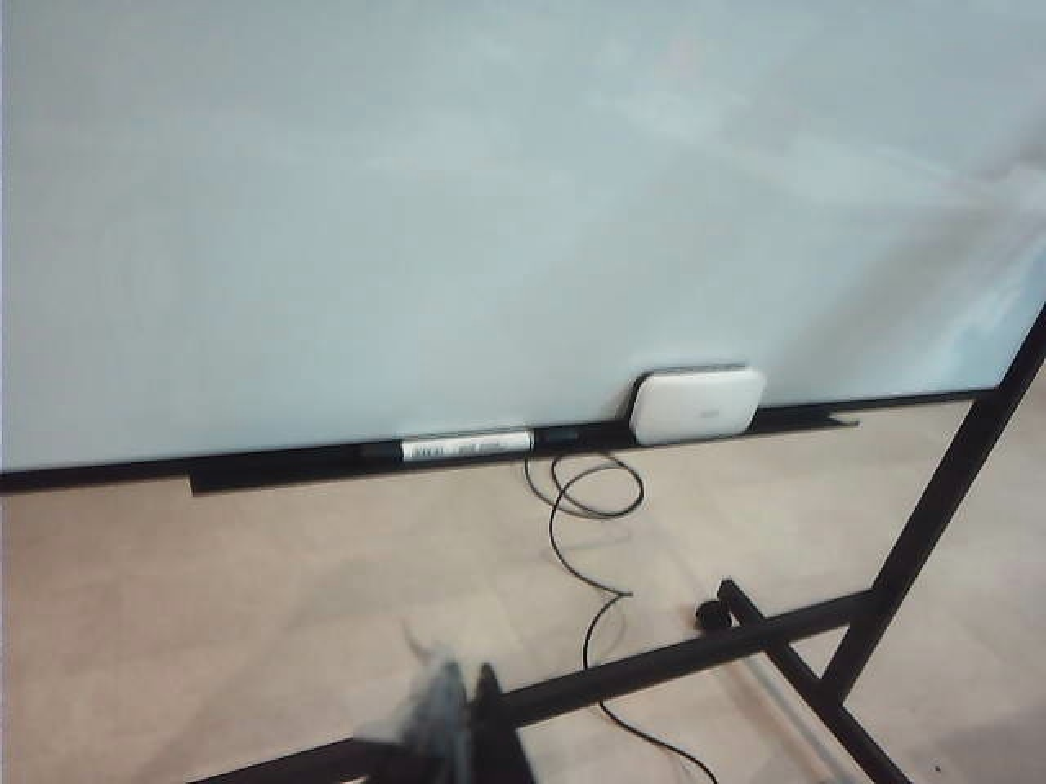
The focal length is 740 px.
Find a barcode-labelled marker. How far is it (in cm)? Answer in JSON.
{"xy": [464, 446], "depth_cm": 56.6}
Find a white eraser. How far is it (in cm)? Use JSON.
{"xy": [700, 404], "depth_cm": 63.3}
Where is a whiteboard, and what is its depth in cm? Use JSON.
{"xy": [409, 211], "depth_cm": 46.4}
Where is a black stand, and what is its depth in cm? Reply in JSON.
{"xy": [917, 541], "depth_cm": 102.6}
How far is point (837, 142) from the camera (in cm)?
58.1
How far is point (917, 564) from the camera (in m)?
1.037
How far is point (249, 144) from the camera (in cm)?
40.6
